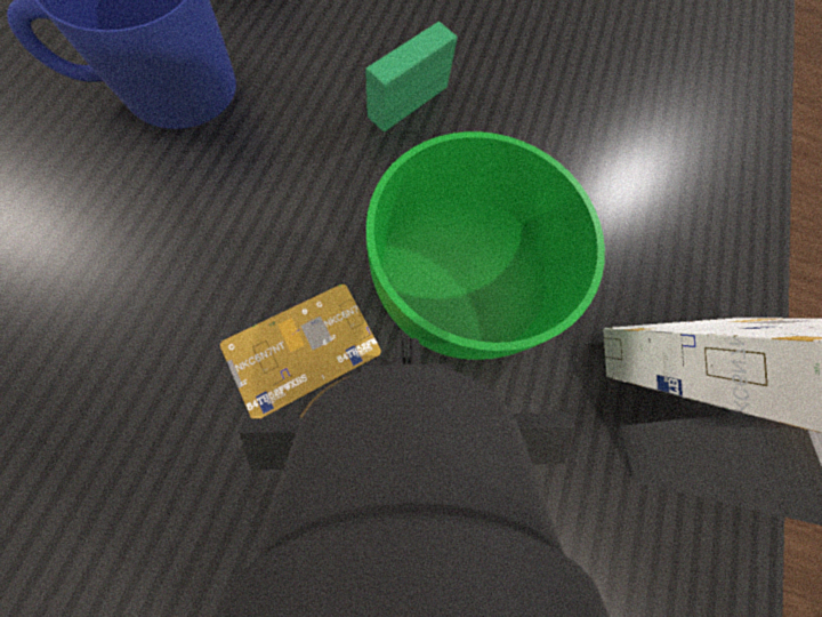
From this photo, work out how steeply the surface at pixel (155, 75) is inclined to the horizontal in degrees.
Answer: 88
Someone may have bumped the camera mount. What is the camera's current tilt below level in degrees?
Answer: 72
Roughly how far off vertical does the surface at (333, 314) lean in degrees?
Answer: 90
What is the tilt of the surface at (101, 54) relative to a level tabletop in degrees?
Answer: 89
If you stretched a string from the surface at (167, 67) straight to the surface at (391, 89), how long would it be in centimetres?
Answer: 13.9
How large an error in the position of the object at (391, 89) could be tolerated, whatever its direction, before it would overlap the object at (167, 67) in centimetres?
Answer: 10.1
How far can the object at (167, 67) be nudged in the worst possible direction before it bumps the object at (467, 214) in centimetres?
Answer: 15.0
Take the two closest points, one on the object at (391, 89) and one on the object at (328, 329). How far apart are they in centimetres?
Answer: 12.9
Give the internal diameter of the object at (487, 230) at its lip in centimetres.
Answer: 12.4
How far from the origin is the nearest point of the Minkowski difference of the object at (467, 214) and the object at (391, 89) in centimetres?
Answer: 6.3
